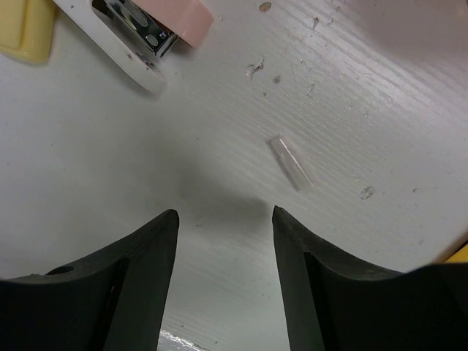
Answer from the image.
[INFO] the thin yellow highlighter seen at 26,20 distance from fingertips: 0.12 m
[INFO] tool tip to the pink-white stapler seen at 135,31 along axis: 0.04 m
[INFO] the pink-white stapler seen at 135,31 left or right of hand: left
